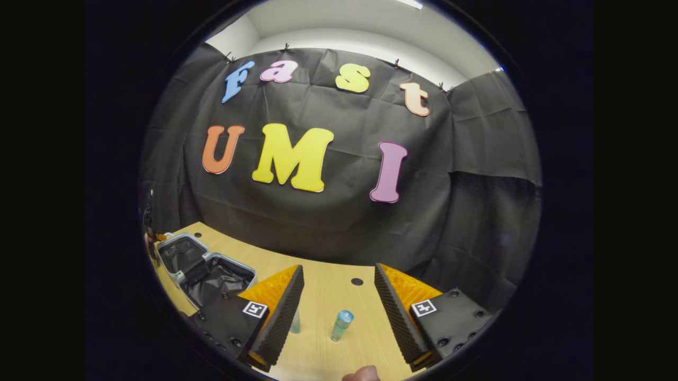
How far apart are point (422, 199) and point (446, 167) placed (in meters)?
0.279

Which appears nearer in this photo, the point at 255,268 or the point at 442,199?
the point at 255,268

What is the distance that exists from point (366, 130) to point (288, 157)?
0.380m

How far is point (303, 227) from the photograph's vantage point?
72.7cm

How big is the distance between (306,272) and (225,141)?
2.729ft

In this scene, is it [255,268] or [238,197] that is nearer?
[255,268]

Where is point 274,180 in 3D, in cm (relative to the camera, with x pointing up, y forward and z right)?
(6.4, 69.1, -28.8)

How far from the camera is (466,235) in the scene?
2.234ft

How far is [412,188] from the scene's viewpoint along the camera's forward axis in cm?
79.0

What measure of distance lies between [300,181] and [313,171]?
74mm

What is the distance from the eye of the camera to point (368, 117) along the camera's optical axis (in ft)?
2.388

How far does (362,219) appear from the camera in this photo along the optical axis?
29.75 inches

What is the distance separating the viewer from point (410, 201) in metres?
0.794

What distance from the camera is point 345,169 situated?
2.325 ft

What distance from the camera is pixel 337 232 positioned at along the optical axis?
29.34 inches

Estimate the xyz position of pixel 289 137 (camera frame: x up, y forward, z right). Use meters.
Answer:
(0.285, 0.690, -0.229)
